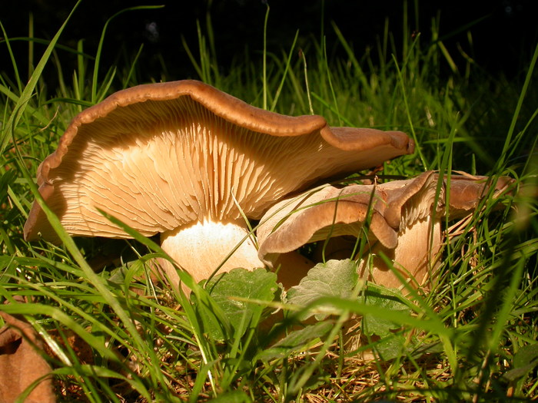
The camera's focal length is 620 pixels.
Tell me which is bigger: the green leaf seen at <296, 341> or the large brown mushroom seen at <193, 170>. The large brown mushroom
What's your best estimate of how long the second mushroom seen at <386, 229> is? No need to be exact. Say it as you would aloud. Nine centimetres
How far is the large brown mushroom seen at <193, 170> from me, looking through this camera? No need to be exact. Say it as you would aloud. Twenty-two centimetres
